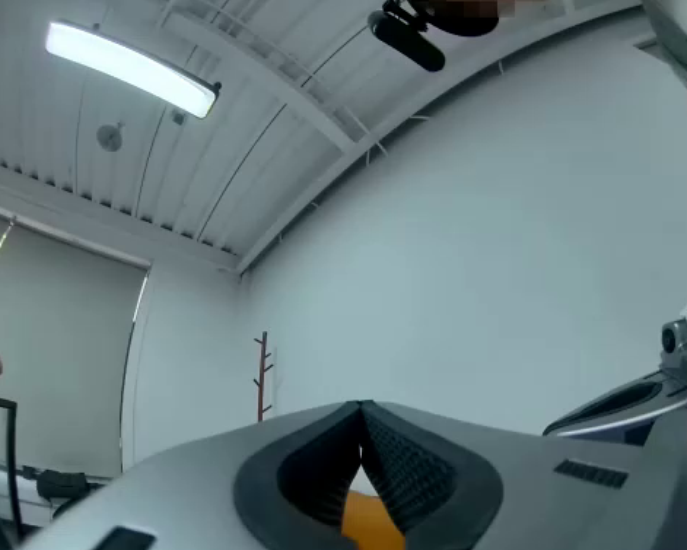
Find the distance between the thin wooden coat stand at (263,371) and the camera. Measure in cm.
144
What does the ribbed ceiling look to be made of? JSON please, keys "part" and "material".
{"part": "ribbed ceiling", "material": "painted corrugated metal"}
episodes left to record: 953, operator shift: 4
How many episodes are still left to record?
953 episodes left
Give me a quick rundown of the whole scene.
The view looks up from low down in a white room with a ribbed ceiling, exposed beams and a bright strip light. A thin brown coat stand is by the wall, and there's a large covered window or panel on the left. Grey equipment with a dark-rimmed opening fills the bottom of the frame, with something orange visible through the gap.
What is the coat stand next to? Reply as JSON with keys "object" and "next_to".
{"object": "coat stand", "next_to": "white wall"}
